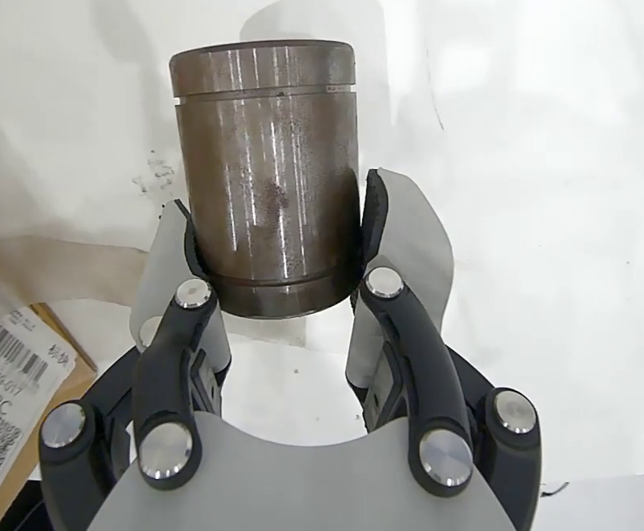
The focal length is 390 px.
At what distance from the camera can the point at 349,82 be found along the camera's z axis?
0.318ft

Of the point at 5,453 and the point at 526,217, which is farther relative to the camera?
the point at 5,453

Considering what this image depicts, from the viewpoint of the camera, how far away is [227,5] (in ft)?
0.404

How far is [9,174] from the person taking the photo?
0.600ft

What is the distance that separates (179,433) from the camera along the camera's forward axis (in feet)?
0.215

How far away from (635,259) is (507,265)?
5.4 centimetres

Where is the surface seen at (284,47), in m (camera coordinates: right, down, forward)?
(-0.010, -0.049, 0.081)

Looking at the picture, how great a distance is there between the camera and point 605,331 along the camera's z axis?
190 millimetres

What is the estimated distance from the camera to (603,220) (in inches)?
6.06

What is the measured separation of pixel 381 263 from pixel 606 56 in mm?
110

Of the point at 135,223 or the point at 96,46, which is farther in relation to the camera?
the point at 135,223

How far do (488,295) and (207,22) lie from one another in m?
0.169

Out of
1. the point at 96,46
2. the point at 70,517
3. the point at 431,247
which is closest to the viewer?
the point at 70,517

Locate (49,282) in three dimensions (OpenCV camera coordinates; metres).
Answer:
(-0.157, 0.010, 0.221)

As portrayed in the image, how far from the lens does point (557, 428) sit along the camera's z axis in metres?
0.239

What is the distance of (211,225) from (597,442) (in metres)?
0.267

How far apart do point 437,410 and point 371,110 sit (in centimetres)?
10.8

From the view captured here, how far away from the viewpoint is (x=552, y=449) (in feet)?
0.827

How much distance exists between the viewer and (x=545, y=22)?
11.3cm

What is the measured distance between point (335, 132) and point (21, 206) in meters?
0.188

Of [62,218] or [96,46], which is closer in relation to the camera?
[96,46]

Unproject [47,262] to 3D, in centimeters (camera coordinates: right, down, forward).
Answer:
(-15.4, -0.1, 21.3)

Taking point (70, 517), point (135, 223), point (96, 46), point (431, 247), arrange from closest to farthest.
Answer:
1. point (70, 517)
2. point (431, 247)
3. point (96, 46)
4. point (135, 223)
